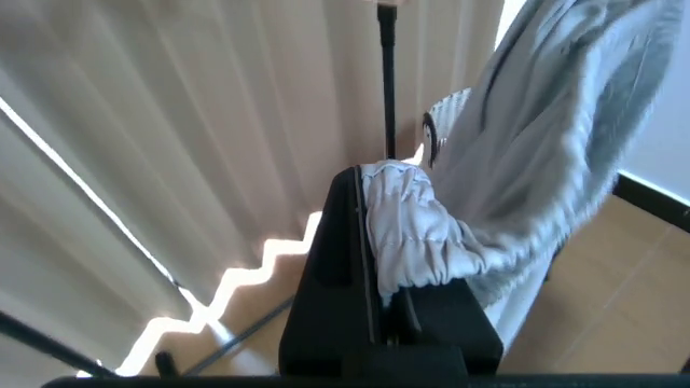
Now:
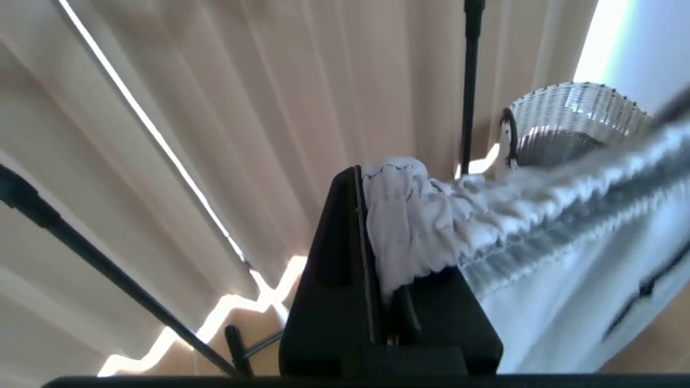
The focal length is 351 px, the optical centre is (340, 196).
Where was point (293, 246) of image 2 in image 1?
[226, 259]
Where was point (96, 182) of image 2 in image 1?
out of view
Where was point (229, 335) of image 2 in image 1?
[160, 364]
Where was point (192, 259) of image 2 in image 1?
[110, 285]
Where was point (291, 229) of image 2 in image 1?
[222, 242]
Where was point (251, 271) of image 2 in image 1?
[181, 290]
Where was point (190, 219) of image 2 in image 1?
[103, 242]
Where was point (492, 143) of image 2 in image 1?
[418, 144]
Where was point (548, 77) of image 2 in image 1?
[465, 78]
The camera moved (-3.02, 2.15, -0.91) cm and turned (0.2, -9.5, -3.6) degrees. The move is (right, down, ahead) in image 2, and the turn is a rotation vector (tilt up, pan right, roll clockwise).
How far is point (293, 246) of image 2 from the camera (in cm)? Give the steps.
Same point in image 1: (226, 259)
Lens distortion: small
Without the rotation = (226, 259) rotated by (-0.2, 9.5, 3.6) degrees = (284, 253)
Disparity in x = 284 - 293 = -9 px, too small to triangulate
Estimated depth ~ 113.2 cm
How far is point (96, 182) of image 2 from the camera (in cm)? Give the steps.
Same point in image 1: out of view, so can't triangulate
Estimated depth ~ 74.1 cm
